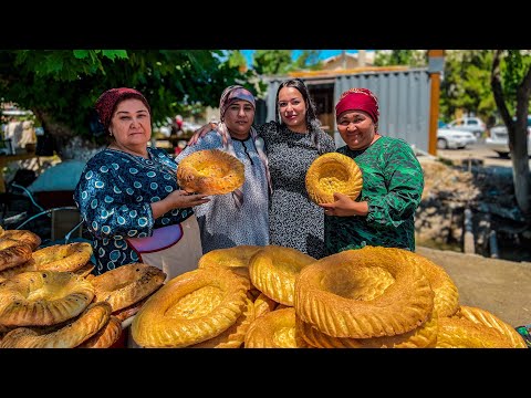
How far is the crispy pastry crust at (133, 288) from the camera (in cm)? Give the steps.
Edges: (94, 301), (164, 273)
Real size ≈ 35.8 cm
Size in the image = √((164 - 94)² + (301 - 273)²) = 75 px
Focal length ≈ 380 px
Depth = focal length × real size / size in the image = 380 × 35.8 / 75 = 181.4 cm
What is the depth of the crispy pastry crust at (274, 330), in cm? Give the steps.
Edges: (244, 345), (299, 345)
Real size ≈ 20.5 cm
Size in the image = 299 - 244 = 55 px
Depth = focal length × real size / size in the image = 380 × 20.5 / 55 = 141.6 cm
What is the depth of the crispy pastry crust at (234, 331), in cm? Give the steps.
Edges: (192, 348), (250, 299)
Real size ≈ 28.8 cm
Size in the image = √((250 - 192)² + (348 - 299)²) = 76 px
Depth = focal length × real size / size in the image = 380 × 28.8 / 76 = 144.0 cm
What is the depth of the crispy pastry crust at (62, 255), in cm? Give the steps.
Edges: (33, 262), (92, 255)
Real size ≈ 33.5 cm
Size in the image = √((92 - 33)² + (262 - 255)²) = 59 px
Depth = focal length × real size / size in the image = 380 × 33.5 / 59 = 215.8 cm
